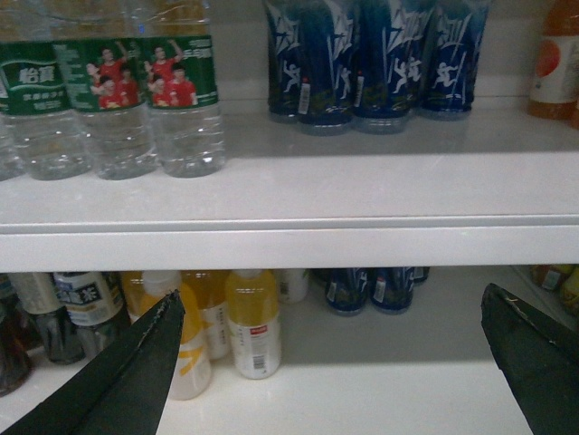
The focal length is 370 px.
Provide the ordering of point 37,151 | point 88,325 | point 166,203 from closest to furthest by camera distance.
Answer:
point 166,203 → point 37,151 → point 88,325

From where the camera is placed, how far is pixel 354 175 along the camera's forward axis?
34.2 cm

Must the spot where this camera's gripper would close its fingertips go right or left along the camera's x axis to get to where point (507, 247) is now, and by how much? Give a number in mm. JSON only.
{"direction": "right", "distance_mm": 148}

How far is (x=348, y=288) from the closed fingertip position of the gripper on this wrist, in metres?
0.479

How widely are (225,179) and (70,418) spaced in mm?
286

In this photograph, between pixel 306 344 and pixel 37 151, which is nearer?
pixel 37 151

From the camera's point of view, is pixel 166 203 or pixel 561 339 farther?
pixel 166 203

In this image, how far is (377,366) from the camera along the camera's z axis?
513 millimetres

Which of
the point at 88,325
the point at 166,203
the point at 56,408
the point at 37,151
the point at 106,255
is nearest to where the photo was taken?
the point at 56,408

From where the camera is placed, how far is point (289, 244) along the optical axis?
26.7 centimetres

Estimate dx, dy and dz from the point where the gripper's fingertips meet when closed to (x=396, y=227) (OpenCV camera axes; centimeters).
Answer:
(6.6, -2.2, 17.1)

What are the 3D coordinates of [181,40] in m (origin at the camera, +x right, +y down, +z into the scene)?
(-0.089, -0.143, 0.279)

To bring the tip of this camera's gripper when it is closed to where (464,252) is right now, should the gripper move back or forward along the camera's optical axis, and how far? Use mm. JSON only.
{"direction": "forward", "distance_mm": 170}

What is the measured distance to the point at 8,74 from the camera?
290 millimetres

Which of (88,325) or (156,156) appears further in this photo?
(88,325)

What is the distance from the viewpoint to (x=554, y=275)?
1.990 feet

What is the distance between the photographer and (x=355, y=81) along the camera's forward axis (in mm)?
440

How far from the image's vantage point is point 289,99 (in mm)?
479

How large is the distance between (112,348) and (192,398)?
446mm

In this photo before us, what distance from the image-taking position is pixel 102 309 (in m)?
0.443

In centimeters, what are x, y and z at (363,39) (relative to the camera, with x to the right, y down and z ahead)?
(7.5, -21.1, 40.9)

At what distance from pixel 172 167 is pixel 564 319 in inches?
24.52

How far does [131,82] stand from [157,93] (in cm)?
3.1

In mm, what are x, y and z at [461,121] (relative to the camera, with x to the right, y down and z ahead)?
(226, -142, 494)

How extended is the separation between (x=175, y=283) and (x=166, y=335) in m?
0.329

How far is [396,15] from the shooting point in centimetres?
38.1

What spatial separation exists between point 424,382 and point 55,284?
48.2cm
